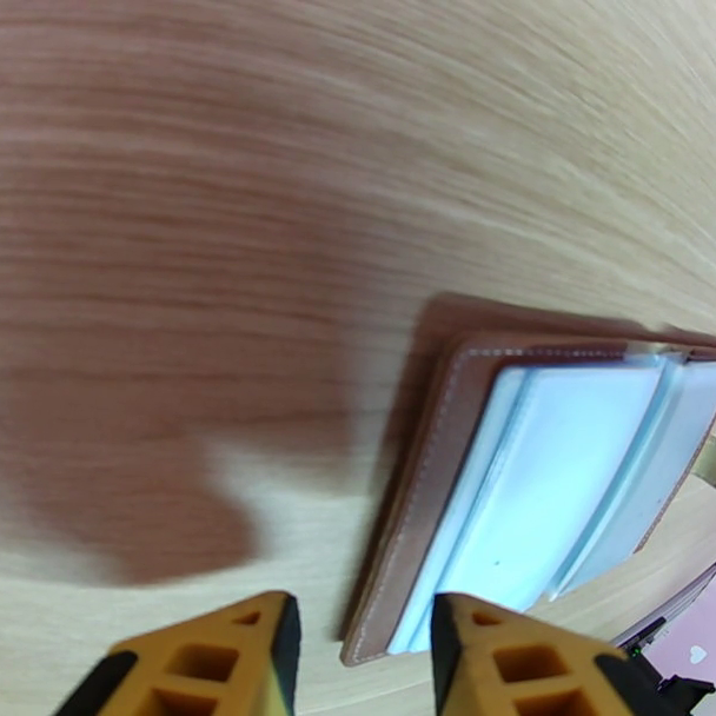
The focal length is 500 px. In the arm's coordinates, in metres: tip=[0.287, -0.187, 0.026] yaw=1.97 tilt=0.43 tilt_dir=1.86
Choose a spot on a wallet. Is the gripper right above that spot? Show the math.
Wallet: pixel (517, 463)
Going straight down, the gripper lands at: (330, 545)
Offset right in the picture ≈ 0.039 m
Offset up in the picture ≈ 0.020 m
Picture right, in the arm's axes = (cos(yaw), sin(yaw)) = (cos(1.97), sin(1.97)) = (-0.389, 0.921)
Picture up, in the arm's axes = (-sin(yaw), cos(yaw)) = (-0.921, -0.389)
Move = offset right * picture right + offset up * picture up = 0.039 * (-0.389, 0.921) + 0.020 * (-0.921, -0.389) = (-0.034, 0.028) m
Goal = tip + move = (0.287, -0.187) + (-0.034, 0.028) = (0.253, -0.159) m
Length of the move = sqrt((-0.034)^2 + 0.028^2) = 0.044 m
Lined up (within 0.02 m)? 0.044 >= 0.02, so no
